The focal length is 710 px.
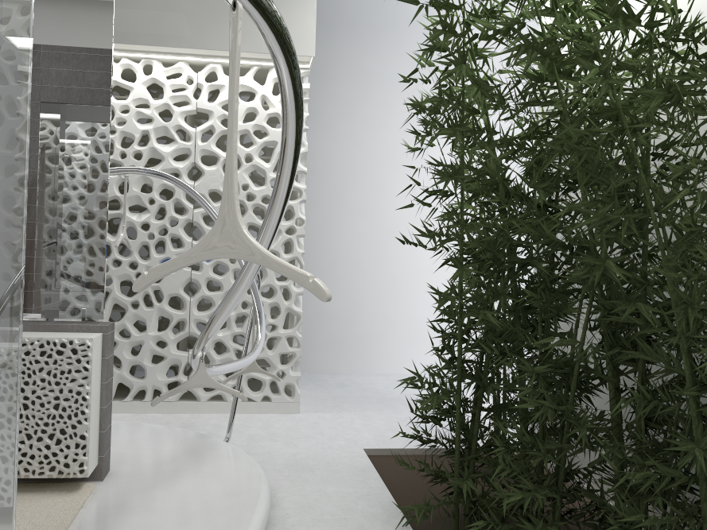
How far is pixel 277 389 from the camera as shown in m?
6.93

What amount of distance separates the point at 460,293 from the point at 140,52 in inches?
155

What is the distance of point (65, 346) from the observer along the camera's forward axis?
3.78 meters

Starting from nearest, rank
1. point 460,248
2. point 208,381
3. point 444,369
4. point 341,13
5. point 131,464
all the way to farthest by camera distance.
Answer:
point 208,381 → point 460,248 → point 444,369 → point 131,464 → point 341,13

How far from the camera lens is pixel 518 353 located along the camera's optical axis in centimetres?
388

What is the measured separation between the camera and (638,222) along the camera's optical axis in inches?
120

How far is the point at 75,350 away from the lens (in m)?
3.79

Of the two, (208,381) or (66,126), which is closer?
(208,381)

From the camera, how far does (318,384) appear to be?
783 cm

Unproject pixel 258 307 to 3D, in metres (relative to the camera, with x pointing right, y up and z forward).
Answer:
(-0.65, -0.29, 4.77)

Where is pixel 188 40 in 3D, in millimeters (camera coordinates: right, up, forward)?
(-1365, 1860, 5784)

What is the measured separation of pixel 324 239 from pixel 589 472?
5.63m

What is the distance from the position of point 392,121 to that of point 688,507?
675 centimetres

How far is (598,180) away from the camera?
304cm

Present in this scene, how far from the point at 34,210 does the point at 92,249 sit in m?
0.38

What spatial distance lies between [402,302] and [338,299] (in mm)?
800

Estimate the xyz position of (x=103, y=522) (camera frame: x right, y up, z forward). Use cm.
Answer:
(-115, -119, 325)

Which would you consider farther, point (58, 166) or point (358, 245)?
point (358, 245)

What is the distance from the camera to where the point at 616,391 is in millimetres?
3285

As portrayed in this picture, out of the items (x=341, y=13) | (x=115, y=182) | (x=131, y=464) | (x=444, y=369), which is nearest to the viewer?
(x=444, y=369)

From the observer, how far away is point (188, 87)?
6185 millimetres

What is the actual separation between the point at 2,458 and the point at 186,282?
4.08 meters

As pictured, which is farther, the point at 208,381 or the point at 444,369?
the point at 444,369
